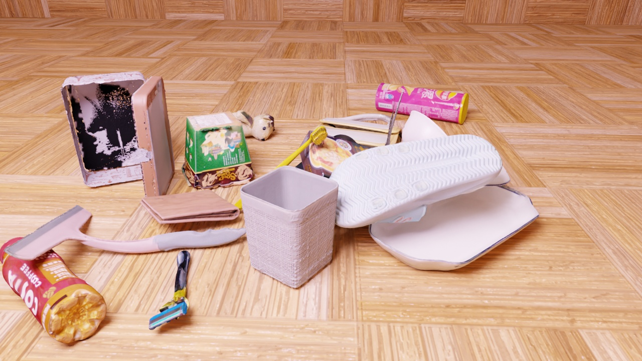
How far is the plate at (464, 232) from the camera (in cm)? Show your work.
Edges: (390, 254), (533, 206)
Actual span parallel to the image plane ≈ 21.4 cm
Span in pixels = √((533 − 390)² + (254 − 206)²) = 151 px
Focal length ≈ 460 px
Distance from the camera = focal length × actual span ÷ span in pixels = 460 × 21.4 ÷ 151 = 65.2 cm
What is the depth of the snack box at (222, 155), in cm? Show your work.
Edges: (215, 113), (215, 187)
Actual span parallel to the image plane ≈ 13.0 cm
Span in pixels = 187 − 113 = 74 px
Distance from the camera = focal length × actual span ÷ span in pixels = 460 × 13.0 ÷ 74 = 80.8 cm
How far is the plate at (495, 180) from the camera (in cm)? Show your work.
Edges: (412, 135), (506, 183)
Actual span parallel to the image plane ≈ 16.6 cm
Span in pixels = √((506 − 412)² + (183 − 135)²) = 106 px
Distance from the camera = focal length × actual span ÷ span in pixels = 460 × 16.6 ÷ 106 = 72.0 cm
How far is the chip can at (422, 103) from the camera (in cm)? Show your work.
Edges: (375, 94), (467, 109)
Actual span parallel to the image plane ≈ 22.2 cm
Span in pixels = √((467 − 375)² + (109 − 94)²) = 93 px
Distance from the camera = focal length × actual span ÷ span in pixels = 460 × 22.2 ÷ 93 = 109.8 cm
